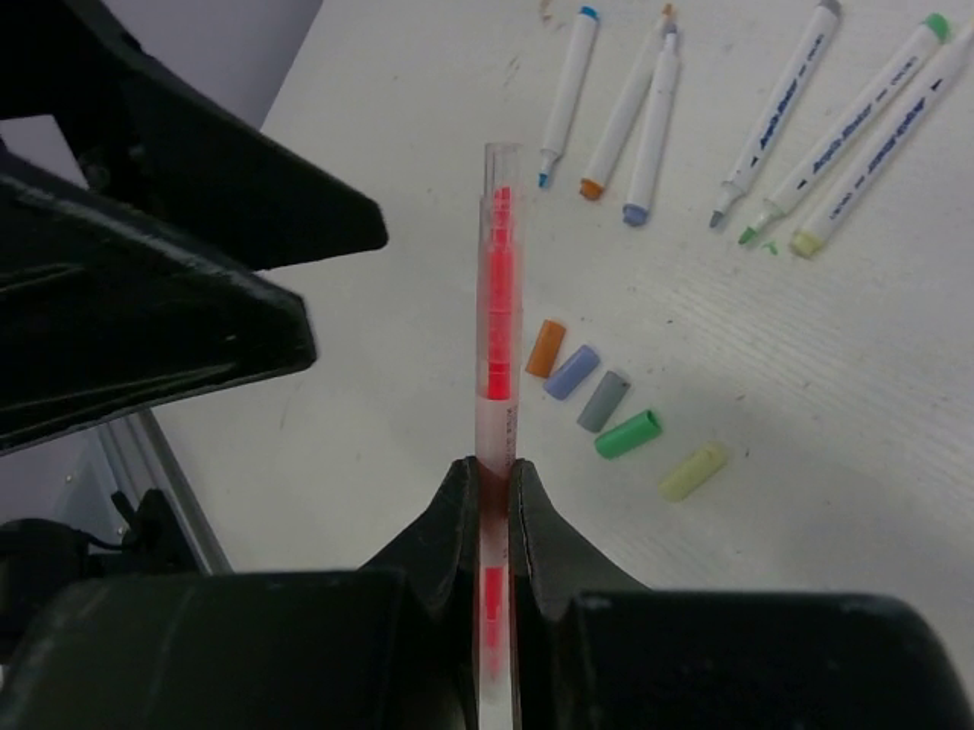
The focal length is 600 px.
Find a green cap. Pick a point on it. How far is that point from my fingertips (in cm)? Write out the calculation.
Where the fingertips would meet: at (493, 446), depth ~ 14.9 cm
Green cap: at (641, 429), depth ~ 27.6 cm
Ahead = object depth - fingertip depth = 27.6 - 14.9 = 12.7 cm
Right of the fingertips ~ 6.7 cm
Down from the fingertips ~ 0.8 cm
Distance = sqrt(ahead**2 + right**2 + down**2) = sqrt(12.7**2 + 6.7**2 + 0.8**2) = 14.4 cm
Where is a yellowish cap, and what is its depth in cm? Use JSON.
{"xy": [807, 244], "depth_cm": 25.1}
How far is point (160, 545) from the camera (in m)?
0.504
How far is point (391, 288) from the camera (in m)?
0.416
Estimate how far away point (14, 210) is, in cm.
8.3
